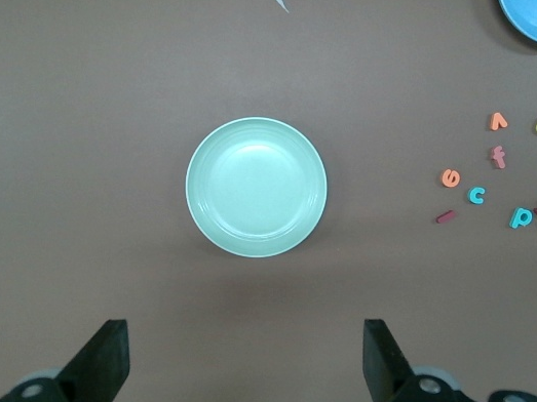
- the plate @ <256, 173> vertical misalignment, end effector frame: up 32mm
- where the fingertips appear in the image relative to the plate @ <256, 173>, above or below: below
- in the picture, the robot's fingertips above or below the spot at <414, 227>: below
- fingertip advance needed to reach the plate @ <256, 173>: 412mm
